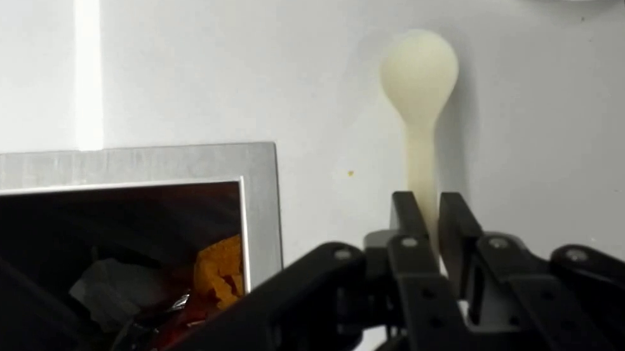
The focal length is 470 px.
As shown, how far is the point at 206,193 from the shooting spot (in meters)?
0.243

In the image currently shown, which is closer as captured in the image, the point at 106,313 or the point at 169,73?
the point at 169,73

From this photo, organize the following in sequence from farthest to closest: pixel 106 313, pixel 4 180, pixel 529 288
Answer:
pixel 106 313 > pixel 4 180 > pixel 529 288

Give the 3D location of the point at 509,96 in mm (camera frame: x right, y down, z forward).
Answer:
(106, -42, 245)

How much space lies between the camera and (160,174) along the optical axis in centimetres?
23.2

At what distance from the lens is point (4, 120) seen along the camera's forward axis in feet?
0.763

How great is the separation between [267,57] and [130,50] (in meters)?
0.068

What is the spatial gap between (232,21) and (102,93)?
73mm

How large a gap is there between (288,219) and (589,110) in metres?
0.173

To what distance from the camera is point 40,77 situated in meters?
0.235

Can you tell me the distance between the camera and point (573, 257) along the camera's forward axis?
11.5cm

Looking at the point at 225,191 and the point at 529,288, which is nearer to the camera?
the point at 529,288

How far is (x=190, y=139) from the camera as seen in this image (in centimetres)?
23.5

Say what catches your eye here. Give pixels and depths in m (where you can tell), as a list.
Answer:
- pale spoon (419,75)
- white countertop (534,124): 0.243 m

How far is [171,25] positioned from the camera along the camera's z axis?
0.241 m

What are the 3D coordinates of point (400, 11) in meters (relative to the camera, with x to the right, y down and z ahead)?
(0.047, -0.088, 0.248)

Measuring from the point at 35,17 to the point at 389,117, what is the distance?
18.2cm

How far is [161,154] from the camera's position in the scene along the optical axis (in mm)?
233
